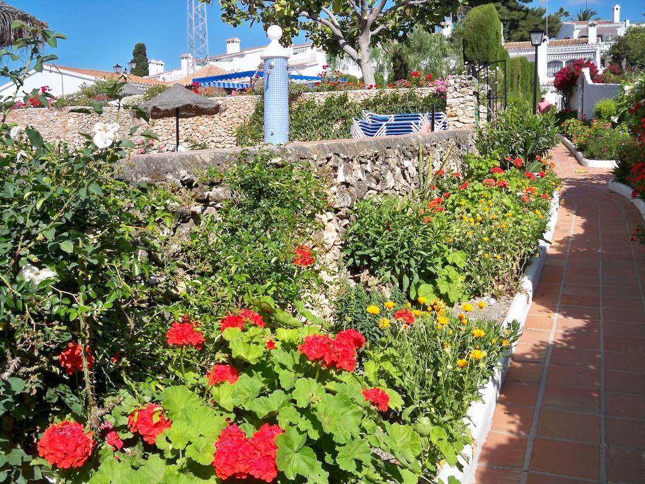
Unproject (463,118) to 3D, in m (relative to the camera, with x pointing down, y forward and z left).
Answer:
(-2.96, 13.88, -3.39)

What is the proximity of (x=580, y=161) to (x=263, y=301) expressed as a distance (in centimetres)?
1454

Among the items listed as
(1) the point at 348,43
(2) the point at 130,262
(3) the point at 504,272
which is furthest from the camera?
(1) the point at 348,43

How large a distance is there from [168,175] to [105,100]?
1953 cm

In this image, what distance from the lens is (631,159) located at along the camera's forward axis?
10.1 metres

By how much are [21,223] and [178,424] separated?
3.31 ft

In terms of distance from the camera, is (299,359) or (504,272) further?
(504,272)

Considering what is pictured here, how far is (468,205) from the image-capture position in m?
6.92

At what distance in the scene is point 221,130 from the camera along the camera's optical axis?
18.0m

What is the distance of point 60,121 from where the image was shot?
21.1 m

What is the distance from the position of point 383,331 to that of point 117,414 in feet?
6.99

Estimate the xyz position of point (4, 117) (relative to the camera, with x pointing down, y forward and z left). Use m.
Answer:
(-0.52, 2.41, 1.32)

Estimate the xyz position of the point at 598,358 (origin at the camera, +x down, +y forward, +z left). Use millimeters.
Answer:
(927, 4598, -2191)

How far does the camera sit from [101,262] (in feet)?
7.76

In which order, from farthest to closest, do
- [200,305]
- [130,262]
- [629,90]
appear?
[629,90]
[200,305]
[130,262]

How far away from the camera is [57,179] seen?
246cm

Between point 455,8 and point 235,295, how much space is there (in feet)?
63.0

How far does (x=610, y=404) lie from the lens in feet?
12.9

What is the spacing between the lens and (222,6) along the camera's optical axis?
21172 mm

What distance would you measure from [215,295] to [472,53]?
2572cm

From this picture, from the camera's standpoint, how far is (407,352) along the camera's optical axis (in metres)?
3.53

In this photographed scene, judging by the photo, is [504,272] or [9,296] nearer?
[9,296]

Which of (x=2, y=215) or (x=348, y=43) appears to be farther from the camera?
(x=348, y=43)
